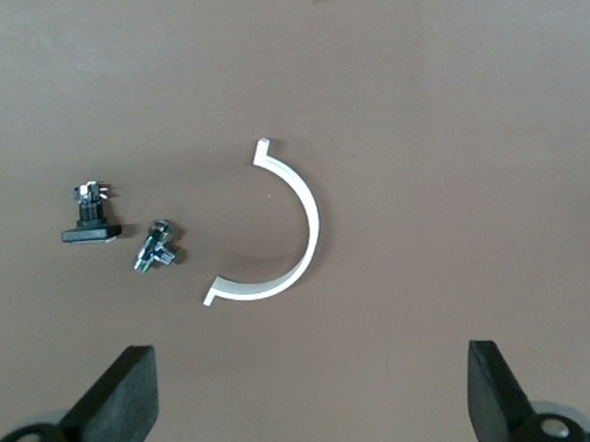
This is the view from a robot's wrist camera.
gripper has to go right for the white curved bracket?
no
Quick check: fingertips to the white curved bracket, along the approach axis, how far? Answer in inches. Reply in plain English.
Roughly 15.7 inches.
